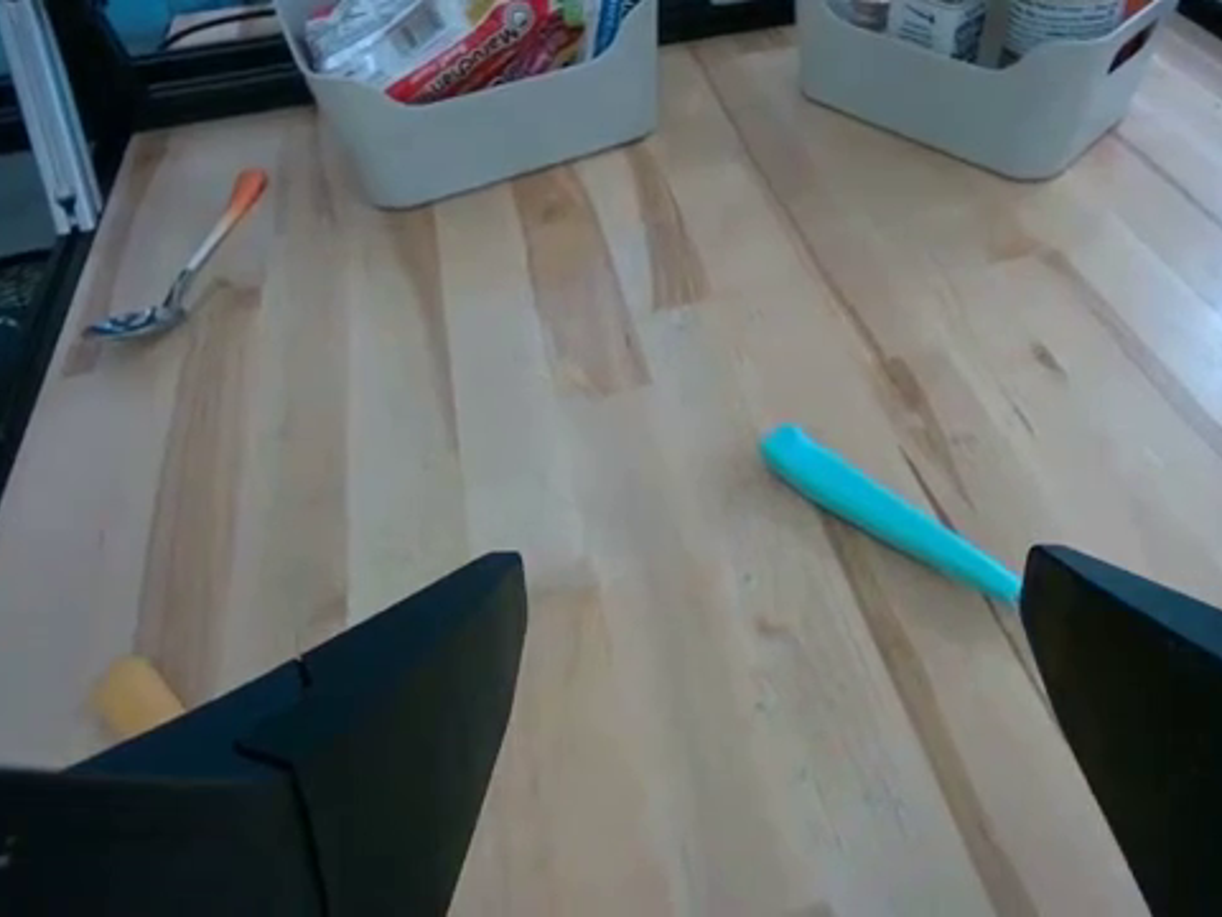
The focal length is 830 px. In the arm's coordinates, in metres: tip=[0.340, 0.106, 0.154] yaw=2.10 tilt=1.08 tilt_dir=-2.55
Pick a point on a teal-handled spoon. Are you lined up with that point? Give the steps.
Teal-handled spoon: at (887, 518)
Where the gripper would land, going straight down: (813, 904)
Offset right in the image ≈ 0.036 m
Offset up in the image ≈ 0.125 m
Image right, in the arm's axes = (cos(yaw), sin(yaw)) = (cos(2.10), sin(2.10)) = (-0.505, 0.863)
Image up, in the arm's axes = (-sin(yaw), cos(yaw)) = (-0.863, -0.505)
Move = offset right × image right + offset up × image up = 0.036 × (-0.505, 0.863) + 0.125 × (-0.863, -0.505) = (-0.126, -0.032) m
Target = tip + move = (0.340, 0.106) + (-0.126, -0.032) = (0.214, 0.074) m
Distance to move = √((-0.126)² + (-0.032)²) = 0.130 m
Lined up (within 0.02 m)? 0.130 ≥ 0.02, so no
